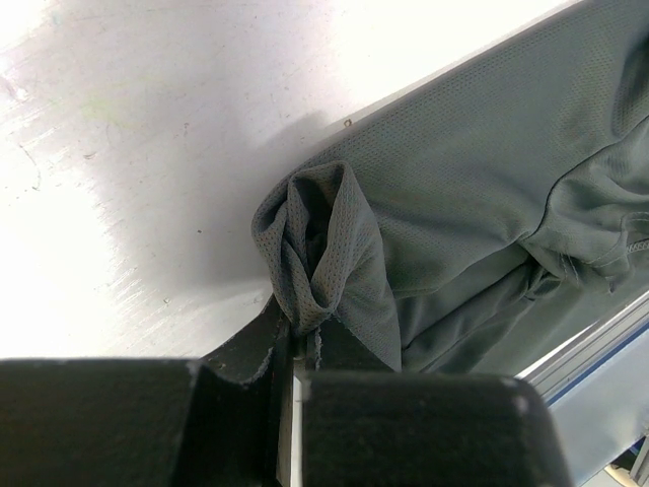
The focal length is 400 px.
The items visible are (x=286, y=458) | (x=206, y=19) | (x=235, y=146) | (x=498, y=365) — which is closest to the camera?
(x=286, y=458)

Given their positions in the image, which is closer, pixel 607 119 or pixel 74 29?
pixel 74 29

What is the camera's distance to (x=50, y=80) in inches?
3.68

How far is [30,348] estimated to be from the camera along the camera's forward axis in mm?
127

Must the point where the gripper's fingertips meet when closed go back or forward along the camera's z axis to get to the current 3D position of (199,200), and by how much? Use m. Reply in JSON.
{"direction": "back", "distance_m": 0.024}

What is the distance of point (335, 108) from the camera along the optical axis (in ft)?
0.421

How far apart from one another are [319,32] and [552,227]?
15.1 cm

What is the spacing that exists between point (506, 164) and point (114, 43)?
0.147 m

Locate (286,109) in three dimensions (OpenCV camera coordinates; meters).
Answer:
(-0.011, -0.042, 0.122)

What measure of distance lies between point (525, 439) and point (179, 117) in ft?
0.359

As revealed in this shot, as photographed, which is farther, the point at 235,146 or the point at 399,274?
the point at 399,274

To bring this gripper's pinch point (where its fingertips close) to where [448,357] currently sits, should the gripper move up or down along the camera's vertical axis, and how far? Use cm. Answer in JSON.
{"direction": "down", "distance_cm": 4.8}

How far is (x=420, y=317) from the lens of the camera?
0.202 metres

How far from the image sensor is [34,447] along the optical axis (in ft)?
0.097

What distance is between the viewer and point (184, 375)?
33 mm

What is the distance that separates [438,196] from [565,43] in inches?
2.89

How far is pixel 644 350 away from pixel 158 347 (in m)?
0.471

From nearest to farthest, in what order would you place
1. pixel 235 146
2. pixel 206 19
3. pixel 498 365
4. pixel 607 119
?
pixel 206 19, pixel 235 146, pixel 607 119, pixel 498 365

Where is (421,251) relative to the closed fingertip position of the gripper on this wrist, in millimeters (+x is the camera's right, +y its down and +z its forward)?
(47, -16, 17)

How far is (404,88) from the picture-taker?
0.135 meters

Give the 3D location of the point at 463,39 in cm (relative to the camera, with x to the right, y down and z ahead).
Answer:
(4.8, -7.1, 13.5)

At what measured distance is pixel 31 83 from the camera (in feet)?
0.303

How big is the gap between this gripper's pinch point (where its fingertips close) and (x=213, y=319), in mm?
38

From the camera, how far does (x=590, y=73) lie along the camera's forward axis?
159mm

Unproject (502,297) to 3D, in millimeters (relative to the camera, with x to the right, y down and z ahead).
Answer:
(101, 29, 221)

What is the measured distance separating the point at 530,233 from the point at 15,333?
8.39 inches

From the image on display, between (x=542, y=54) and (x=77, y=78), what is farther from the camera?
(x=542, y=54)
